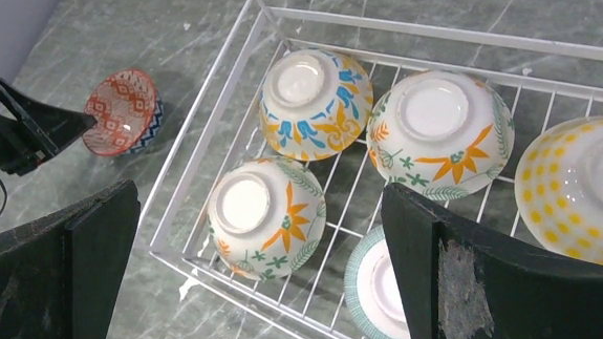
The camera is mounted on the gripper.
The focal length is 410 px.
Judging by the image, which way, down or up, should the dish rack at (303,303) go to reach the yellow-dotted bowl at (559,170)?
up

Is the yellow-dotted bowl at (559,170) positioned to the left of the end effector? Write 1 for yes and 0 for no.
0

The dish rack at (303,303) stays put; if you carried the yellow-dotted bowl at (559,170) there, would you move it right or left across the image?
left

